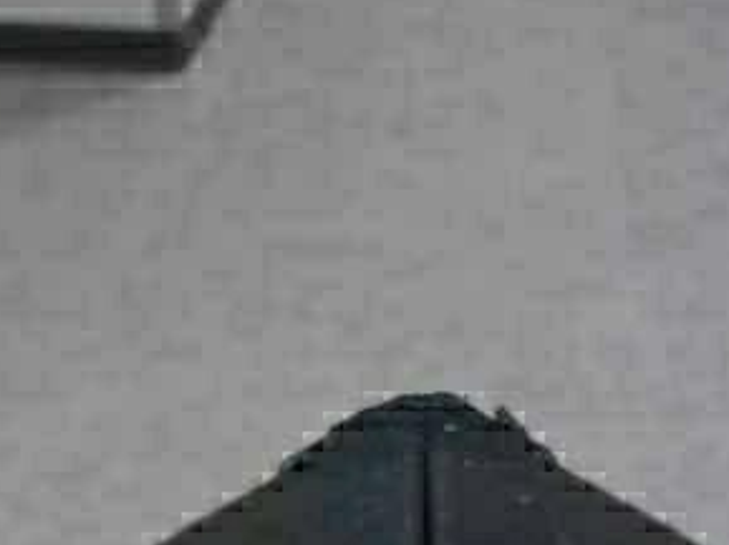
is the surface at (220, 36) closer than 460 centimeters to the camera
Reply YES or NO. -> YES.
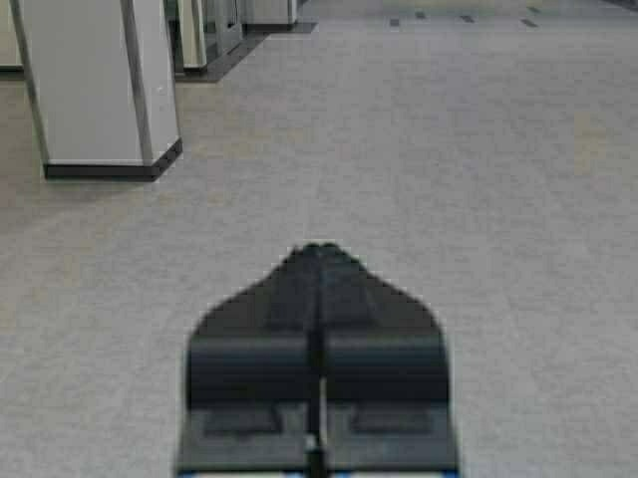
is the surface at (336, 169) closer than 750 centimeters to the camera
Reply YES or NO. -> YES.
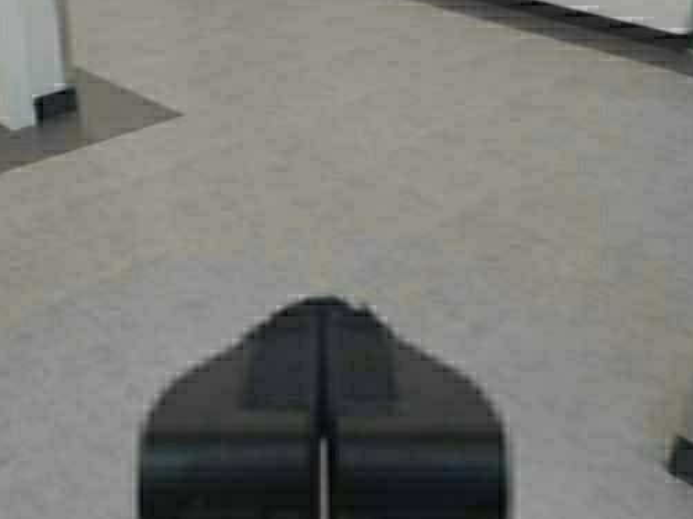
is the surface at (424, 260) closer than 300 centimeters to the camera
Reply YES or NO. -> YES.
